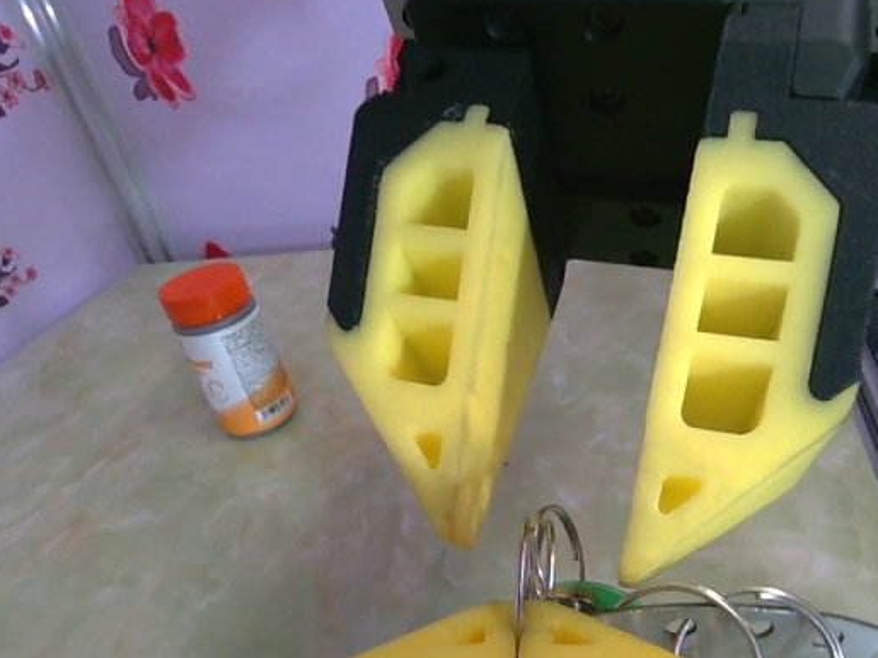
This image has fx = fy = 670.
L/R offset to the orange-capped bottle ... 182 mm to the left
